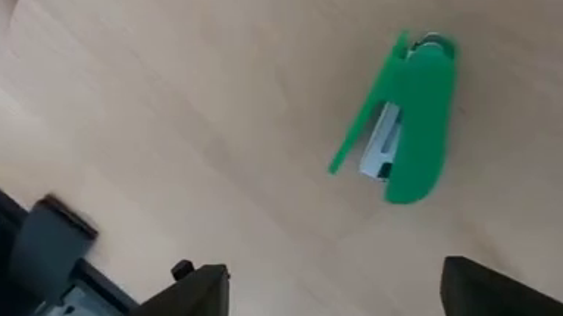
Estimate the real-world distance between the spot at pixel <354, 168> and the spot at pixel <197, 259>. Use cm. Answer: approx 7.2 centimetres
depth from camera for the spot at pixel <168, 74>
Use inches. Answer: I'd say 5.5 inches.
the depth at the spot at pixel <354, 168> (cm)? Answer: I'd say 13.3 centimetres.
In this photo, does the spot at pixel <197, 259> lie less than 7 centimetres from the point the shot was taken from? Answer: no
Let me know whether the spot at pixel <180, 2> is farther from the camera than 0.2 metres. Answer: no
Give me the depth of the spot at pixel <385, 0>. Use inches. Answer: Close to 4.4 inches.
